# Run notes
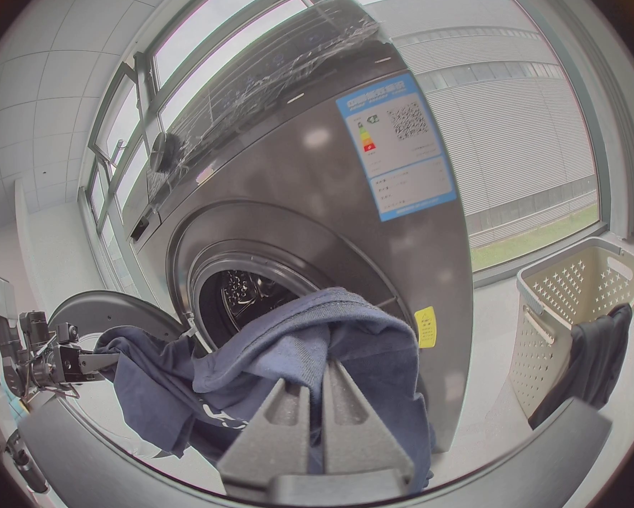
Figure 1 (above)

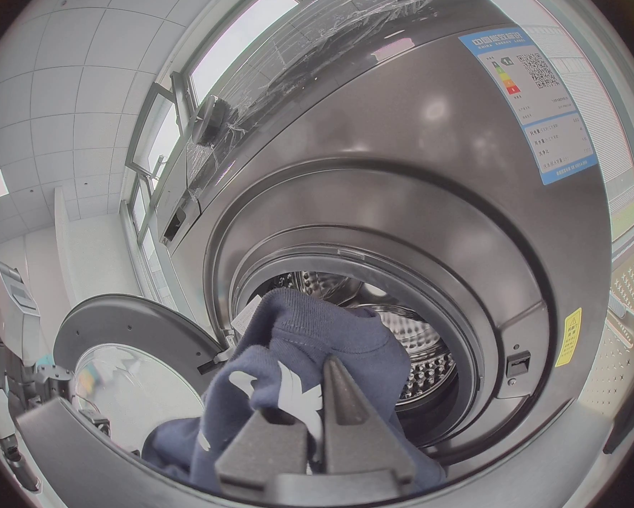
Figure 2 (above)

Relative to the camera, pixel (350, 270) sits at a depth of 143 mm.
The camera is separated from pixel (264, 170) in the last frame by 153 mm.
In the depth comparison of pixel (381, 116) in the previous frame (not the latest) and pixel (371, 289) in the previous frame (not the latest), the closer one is pixel (381, 116) in the previous frame (not the latest).
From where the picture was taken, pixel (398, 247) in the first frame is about 155 mm away.
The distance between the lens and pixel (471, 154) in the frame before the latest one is 584 mm.
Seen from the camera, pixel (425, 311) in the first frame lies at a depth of 165 mm.
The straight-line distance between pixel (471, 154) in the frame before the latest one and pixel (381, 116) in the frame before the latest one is 817 mm.
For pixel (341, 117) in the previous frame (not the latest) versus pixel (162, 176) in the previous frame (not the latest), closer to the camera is pixel (341, 117) in the previous frame (not the latest).
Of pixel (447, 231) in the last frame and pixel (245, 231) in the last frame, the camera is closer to pixel (447, 231) in the last frame.
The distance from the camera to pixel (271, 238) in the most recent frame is 185 mm.
